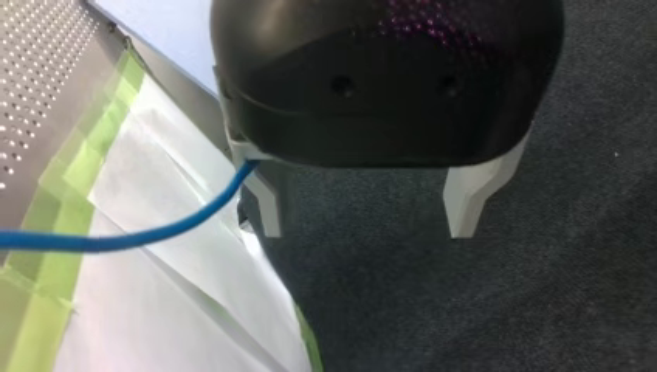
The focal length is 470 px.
How far does pixel (x=257, y=323) sit from pixel (x=30, y=341)?
Options: 33.6 cm | 48.6 cm
-> 33.6 cm
How far does pixel (x=631, y=287) sit from pixel (x=378, y=213)?
Options: 22.4 cm | 7.5 cm | 13.0 cm | 38.5 cm
-> 38.5 cm
How far does pixel (x=563, y=347) sit from pixel (x=219, y=154)?
Options: 16.5 cm | 32.6 cm | 64.3 cm | 127.0 cm
-> 64.3 cm
how far away is pixel (x=257, y=323) from the camera in this shot
Options: 59.9 cm | 30.9 cm
-> 59.9 cm
Tell me: pixel (x=631, y=287) or pixel (x=30, y=341), which is nearer the camera?
Options: pixel (x=631, y=287) | pixel (x=30, y=341)
-> pixel (x=30, y=341)
Seen from the camera, which is farther off, pixel (x=219, y=154) or pixel (x=234, y=241)?
Options: pixel (x=219, y=154) | pixel (x=234, y=241)
-> pixel (x=219, y=154)
Tell which is farther away: pixel (x=378, y=213) or pixel (x=563, y=347).
Options: pixel (x=563, y=347) | pixel (x=378, y=213)
-> pixel (x=378, y=213)
